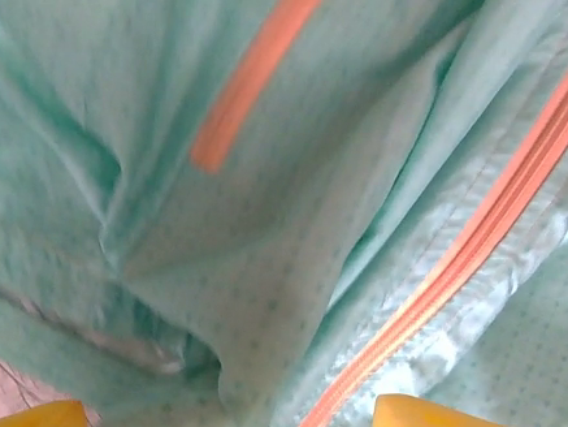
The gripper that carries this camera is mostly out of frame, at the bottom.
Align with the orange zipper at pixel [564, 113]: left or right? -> right
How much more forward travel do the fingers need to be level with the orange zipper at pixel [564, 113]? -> 9.9 cm
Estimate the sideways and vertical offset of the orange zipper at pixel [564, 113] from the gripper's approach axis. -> 11.2 cm right; 3.6 cm up
